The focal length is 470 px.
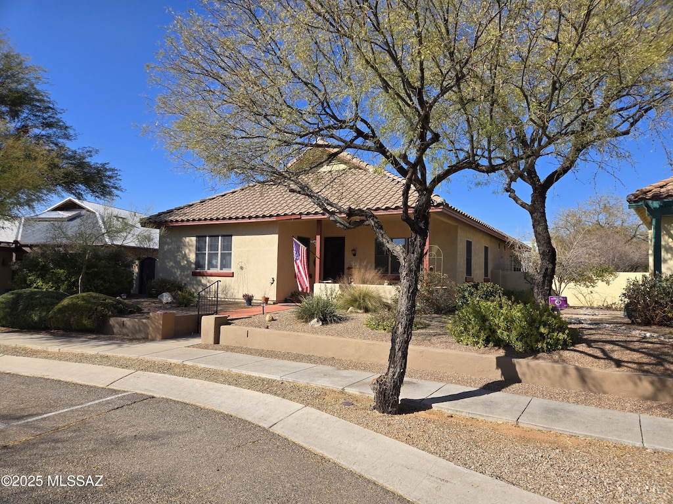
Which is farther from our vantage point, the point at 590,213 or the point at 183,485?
the point at 590,213

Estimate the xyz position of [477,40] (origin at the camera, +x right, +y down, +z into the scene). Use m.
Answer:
(1.98, -2.97, 6.54)

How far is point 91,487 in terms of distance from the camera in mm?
3859

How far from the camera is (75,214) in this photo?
25703mm

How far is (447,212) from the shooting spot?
13523 millimetres

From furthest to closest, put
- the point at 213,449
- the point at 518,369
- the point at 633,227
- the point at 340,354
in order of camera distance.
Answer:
the point at 633,227
the point at 340,354
the point at 518,369
the point at 213,449

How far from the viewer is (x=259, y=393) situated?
268 inches

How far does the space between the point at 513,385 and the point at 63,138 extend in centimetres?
1946

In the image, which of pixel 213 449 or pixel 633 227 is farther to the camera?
pixel 633 227

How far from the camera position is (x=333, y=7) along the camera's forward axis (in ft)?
21.9

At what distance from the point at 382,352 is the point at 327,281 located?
8.09 metres

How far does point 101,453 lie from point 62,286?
43.4 feet

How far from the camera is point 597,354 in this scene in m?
7.35

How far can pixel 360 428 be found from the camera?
5.39 meters

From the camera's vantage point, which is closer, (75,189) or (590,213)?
(75,189)

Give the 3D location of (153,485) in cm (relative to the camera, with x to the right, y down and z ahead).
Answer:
(-154, 197, 392)

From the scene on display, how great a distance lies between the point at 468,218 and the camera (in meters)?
16.2

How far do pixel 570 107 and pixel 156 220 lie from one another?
51.0 feet

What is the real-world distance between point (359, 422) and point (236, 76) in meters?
5.61

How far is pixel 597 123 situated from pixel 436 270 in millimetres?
8327

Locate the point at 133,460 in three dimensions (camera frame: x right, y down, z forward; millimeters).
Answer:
(-1932, 1982, 4426)

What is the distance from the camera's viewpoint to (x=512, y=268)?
1059 inches

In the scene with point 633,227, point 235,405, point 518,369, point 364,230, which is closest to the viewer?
point 235,405
